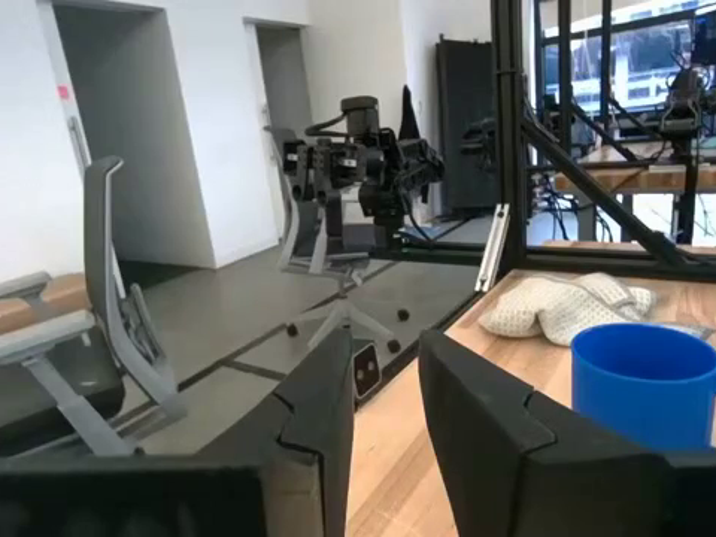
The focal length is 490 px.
The image puts point (334,308) at a depth of two hundred seventy-one centimetres.
Going straight from point (75,184) to point (424,434) covers three hundred fifty-one centimetres.
As for point (109,173) and point (12,220), the farther away is point (12,220).
In camera coordinates, point (75,184) has a depth of three hundred twenty-three centimetres.
Seen from the camera, point (269,287) lies further off than point (424,434) by about three hundred twenty centimetres.
